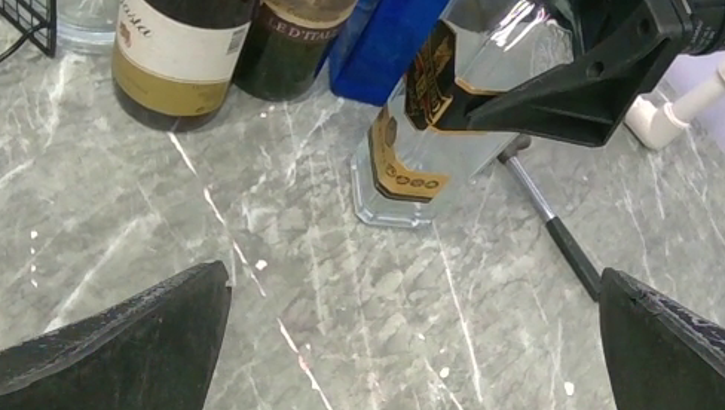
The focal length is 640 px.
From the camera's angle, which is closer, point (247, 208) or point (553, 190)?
point (247, 208)

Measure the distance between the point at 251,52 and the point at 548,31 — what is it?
0.709 ft

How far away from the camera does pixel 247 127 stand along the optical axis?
1.560ft

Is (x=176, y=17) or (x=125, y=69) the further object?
(x=125, y=69)

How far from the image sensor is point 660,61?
0.938 feet

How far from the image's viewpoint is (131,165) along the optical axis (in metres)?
0.425

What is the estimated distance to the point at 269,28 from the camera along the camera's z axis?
1.421 ft

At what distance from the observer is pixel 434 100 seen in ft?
1.189

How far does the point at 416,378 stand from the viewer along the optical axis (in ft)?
1.392

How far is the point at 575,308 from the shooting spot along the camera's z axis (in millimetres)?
510

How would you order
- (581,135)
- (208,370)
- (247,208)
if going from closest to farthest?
(208,370) → (581,135) → (247,208)

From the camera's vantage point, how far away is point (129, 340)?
0.354 ft

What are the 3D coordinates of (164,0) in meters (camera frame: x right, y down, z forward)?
(-0.104, -0.108, 0.354)

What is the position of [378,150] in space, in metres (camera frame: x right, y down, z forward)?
(0.012, -0.036, 0.433)

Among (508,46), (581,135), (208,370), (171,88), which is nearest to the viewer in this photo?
(208,370)

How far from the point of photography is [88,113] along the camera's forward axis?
0.432 metres

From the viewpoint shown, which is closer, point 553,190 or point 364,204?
point 364,204

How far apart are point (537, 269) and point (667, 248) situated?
0.173 metres

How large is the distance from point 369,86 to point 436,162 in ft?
0.467

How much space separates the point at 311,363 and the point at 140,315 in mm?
302

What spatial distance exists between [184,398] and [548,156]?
51.5 cm

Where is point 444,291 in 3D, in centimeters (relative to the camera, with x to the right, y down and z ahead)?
(6.2, 6.4, 46.9)

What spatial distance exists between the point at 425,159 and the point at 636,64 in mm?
144
